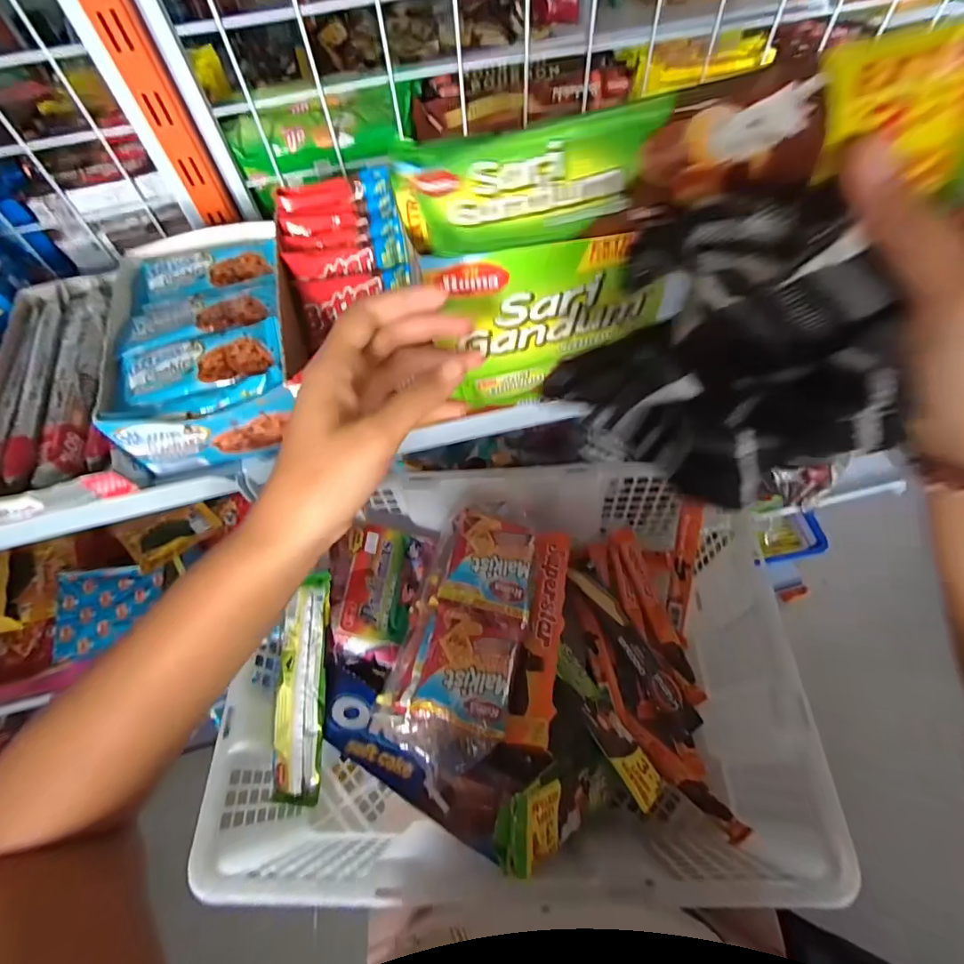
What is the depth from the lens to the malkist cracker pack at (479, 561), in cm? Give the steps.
Edges: (437, 586), (528, 612)
Physical span parallel to the image plane ≈ 9.3 cm
Apparent span = √((528 - 437)² + (612 - 586)²) = 95 px
Focal length ≈ 500 px
Depth = focal length × physical span / apparent span = 500 × 9.3 / 95 = 48.9 cm
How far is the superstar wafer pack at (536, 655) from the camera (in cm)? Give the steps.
Edges: (558, 533), (525, 747)
Physical span parallel to the image plane ≈ 20.7 cm
Apparent span = √((558 - 525)² + (747 - 533)²) = 217 px
Depth = focal length × physical span / apparent span = 500 × 20.7 / 217 = 47.7 cm
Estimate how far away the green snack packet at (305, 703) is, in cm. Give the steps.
Edges: (306, 578), (293, 804)
Physical span parallel to the image plane ≈ 20.9 cm
Apparent span = √((306 - 293)² + (804 - 578)²) = 226 px
Depth = focal length × physical span / apparent span = 500 × 20.9 / 226 = 46.2 cm
